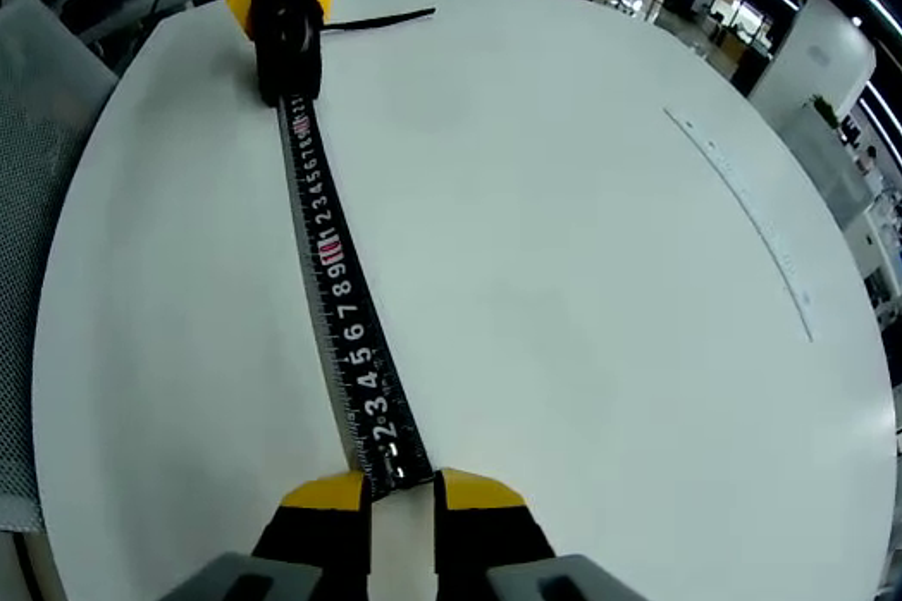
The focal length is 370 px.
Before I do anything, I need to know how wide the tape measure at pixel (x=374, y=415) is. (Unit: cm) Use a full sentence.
From the image, the width of the tape measure at pixel (x=374, y=415) is estimated at 2.6 centimeters.
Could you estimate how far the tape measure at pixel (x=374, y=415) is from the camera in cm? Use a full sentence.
The camera sees the tape measure at pixel (x=374, y=415) at a depth of 12.9 centimeters.
